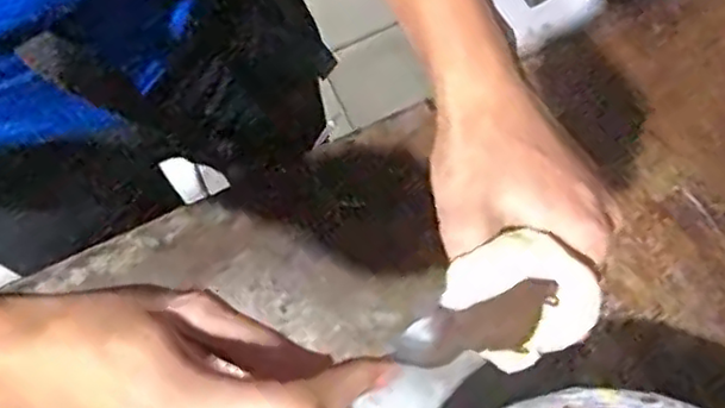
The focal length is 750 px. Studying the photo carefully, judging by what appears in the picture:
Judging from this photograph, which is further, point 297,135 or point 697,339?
point 297,135

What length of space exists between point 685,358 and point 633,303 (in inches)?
2.44

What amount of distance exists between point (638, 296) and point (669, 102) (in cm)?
18.8

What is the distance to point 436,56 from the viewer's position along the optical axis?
349 millimetres

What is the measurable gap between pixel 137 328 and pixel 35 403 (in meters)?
0.06

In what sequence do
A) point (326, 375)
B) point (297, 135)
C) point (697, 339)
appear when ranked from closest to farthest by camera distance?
point (326, 375), point (697, 339), point (297, 135)

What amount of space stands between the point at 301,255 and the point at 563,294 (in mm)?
390

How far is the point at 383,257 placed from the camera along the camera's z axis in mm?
685

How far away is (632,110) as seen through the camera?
26.73 inches

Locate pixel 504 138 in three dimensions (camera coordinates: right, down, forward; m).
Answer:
(0.066, -0.030, 0.339)

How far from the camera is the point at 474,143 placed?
33.9cm

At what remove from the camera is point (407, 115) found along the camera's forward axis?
69.3 cm

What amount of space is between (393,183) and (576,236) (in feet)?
1.21

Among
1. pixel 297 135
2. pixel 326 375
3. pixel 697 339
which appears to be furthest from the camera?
pixel 297 135

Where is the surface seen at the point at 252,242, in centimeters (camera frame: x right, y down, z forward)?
(-9.7, 3.4, 69.4)

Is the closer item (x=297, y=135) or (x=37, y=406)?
(x=37, y=406)

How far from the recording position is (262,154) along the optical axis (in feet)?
2.31

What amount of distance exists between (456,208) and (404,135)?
36.1 cm

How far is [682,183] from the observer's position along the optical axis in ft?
2.17

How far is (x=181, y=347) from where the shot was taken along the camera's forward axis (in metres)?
0.32

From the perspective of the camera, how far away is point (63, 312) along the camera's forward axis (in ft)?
1.10

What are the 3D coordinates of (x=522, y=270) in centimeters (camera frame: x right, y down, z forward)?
(7.0, 2.9, 32.4)
